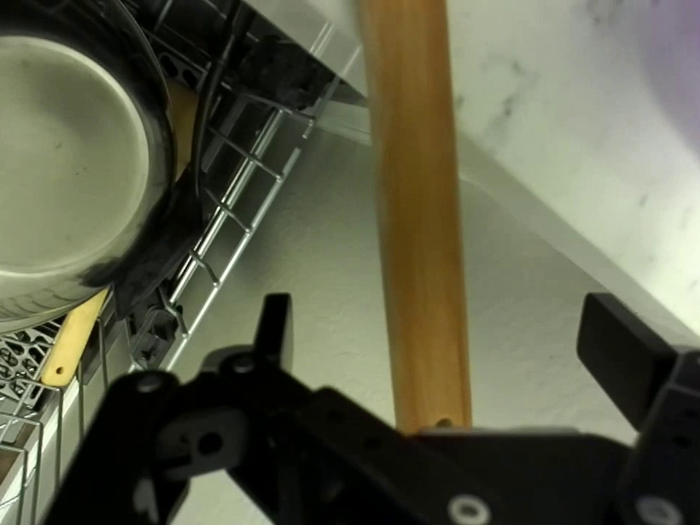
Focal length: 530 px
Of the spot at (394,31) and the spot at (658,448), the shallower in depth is the spot at (658,448).
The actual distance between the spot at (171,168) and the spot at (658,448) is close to 36 centimeters.
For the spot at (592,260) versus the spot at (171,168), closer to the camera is the spot at (592,260).
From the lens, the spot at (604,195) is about 17 centimeters away.
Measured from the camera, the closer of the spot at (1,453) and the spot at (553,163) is the spot at (553,163).
